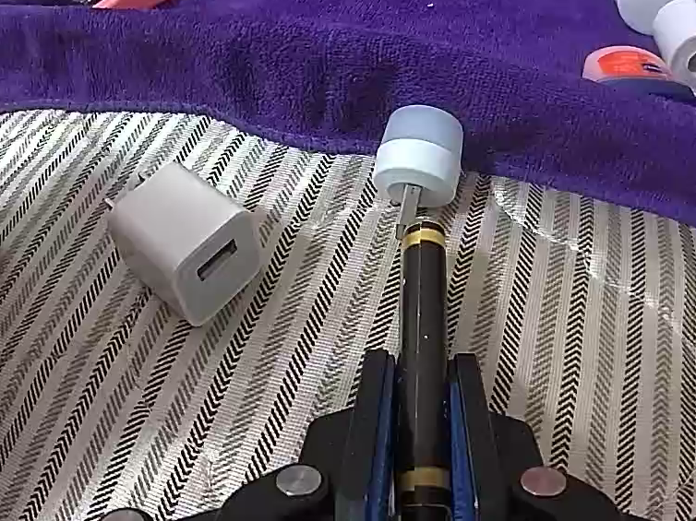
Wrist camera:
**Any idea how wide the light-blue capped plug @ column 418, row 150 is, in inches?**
0.9

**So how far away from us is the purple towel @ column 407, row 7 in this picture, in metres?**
0.225

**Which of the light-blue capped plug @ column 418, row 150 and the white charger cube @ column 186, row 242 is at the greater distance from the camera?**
light-blue capped plug

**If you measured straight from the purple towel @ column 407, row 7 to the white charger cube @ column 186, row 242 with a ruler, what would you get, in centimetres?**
15.0

